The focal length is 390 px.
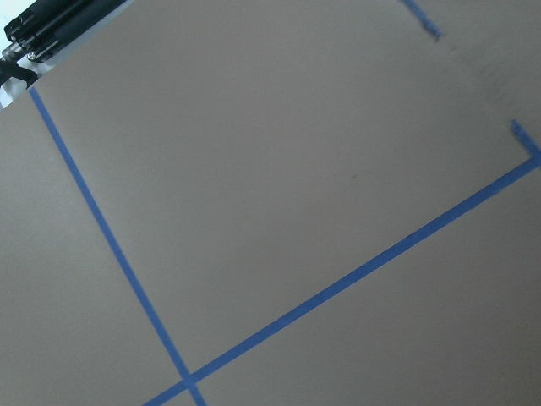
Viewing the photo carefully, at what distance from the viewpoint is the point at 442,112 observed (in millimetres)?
374

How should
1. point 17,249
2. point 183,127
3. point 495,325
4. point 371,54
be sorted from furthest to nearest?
point 17,249, point 183,127, point 371,54, point 495,325

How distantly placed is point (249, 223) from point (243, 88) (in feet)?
0.479

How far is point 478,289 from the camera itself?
354 millimetres

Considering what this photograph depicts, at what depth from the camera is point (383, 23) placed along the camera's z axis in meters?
0.395

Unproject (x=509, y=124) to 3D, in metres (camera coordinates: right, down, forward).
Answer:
(0.219, -0.073, 0.359)

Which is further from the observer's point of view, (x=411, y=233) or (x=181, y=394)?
(x=181, y=394)

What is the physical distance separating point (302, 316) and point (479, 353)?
162mm

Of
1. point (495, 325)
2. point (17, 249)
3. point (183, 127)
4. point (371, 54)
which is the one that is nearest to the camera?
point (495, 325)

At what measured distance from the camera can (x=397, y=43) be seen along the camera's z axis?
1.277 ft

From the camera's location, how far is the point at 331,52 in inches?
15.91

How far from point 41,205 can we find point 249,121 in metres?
0.272

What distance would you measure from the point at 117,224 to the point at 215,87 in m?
0.189

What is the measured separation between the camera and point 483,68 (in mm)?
369

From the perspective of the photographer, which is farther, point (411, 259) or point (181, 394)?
point (181, 394)

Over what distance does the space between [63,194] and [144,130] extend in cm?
12.6

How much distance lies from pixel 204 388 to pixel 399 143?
0.315 meters

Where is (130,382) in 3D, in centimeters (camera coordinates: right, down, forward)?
(-15.1, 19.2, 42.2)

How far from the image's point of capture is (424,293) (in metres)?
0.363

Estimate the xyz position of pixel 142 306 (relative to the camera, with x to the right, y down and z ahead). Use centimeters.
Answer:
(-13.9, 11.1, 42.7)

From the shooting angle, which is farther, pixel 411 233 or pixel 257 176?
pixel 257 176

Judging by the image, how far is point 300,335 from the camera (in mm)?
386

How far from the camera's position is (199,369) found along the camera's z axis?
15.99 inches
